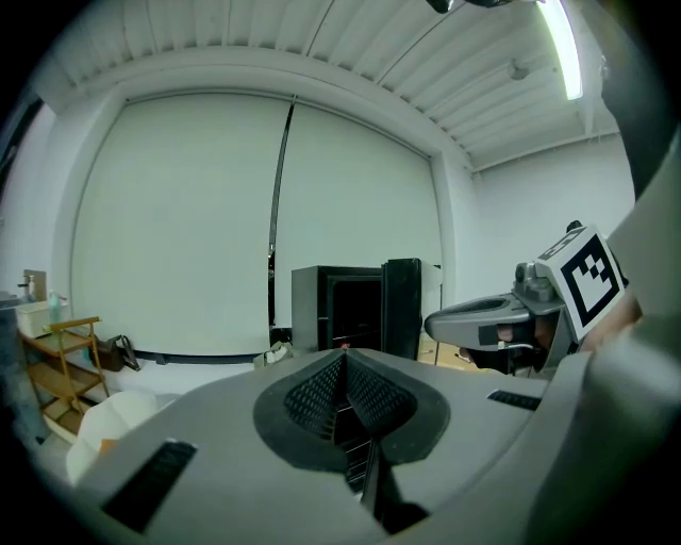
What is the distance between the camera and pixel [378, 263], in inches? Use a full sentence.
Looking through the camera, pixel [378, 263] is about 53.2 in away.

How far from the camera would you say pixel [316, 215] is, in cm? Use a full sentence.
Pixel [316, 215] has a depth from the camera of 112.0 cm.

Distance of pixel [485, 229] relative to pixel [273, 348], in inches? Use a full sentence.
In the real scene, pixel [273, 348] and pixel [485, 229] are separated by 118.6 in, point to point.

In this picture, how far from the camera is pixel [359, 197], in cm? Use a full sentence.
The z-distance from the camera to pixel [359, 197] is 126.2 cm.

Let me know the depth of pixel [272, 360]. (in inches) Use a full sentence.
The distance between the lens and pixel [272, 360] is 31.9 in.

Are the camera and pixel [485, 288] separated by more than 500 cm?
No

